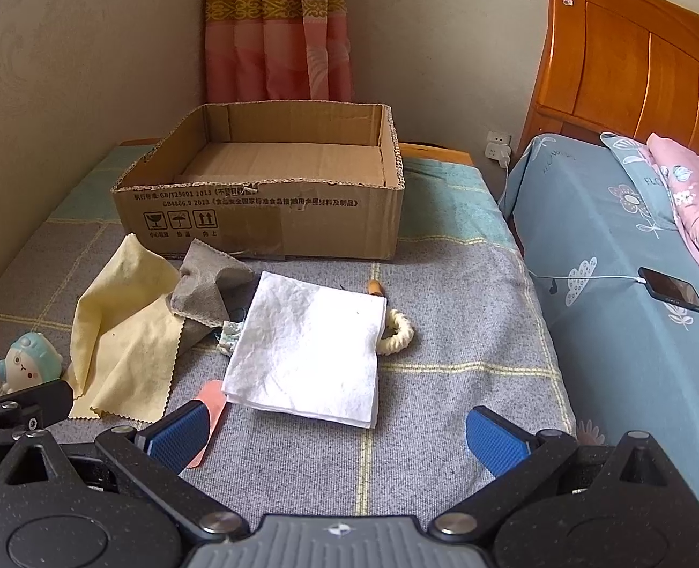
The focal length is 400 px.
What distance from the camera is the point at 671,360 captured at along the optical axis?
0.45m

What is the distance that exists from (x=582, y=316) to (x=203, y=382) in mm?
738

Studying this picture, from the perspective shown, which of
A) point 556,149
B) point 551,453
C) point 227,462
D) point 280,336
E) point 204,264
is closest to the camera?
point 551,453

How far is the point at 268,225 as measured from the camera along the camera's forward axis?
330mm

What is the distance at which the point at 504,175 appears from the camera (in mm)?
1348

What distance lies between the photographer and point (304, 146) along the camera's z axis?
0.51 meters

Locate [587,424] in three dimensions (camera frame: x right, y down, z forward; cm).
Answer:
(44.7, 25.2, 61.7)

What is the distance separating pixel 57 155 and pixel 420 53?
1.10 metres

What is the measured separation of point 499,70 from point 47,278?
133.6cm

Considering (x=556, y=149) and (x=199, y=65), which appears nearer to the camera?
(x=199, y=65)

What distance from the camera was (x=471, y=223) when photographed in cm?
41.9

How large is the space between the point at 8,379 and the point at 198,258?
0.18 metres

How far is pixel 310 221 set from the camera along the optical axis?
328mm

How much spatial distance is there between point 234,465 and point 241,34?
895mm

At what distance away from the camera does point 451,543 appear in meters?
0.05

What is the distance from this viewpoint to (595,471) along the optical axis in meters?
0.07

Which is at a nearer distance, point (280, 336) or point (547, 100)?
point (280, 336)

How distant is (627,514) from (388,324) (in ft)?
0.85

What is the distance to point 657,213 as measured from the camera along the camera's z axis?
0.76 meters

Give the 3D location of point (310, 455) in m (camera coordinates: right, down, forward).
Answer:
(-0.024, 0.104, 0.228)

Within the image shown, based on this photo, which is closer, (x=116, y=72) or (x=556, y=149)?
(x=116, y=72)

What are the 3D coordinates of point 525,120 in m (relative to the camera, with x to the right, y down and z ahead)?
(0.580, -0.549, 1.154)

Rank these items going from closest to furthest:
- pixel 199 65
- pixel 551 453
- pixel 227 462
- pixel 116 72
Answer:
pixel 551 453, pixel 227 462, pixel 116 72, pixel 199 65
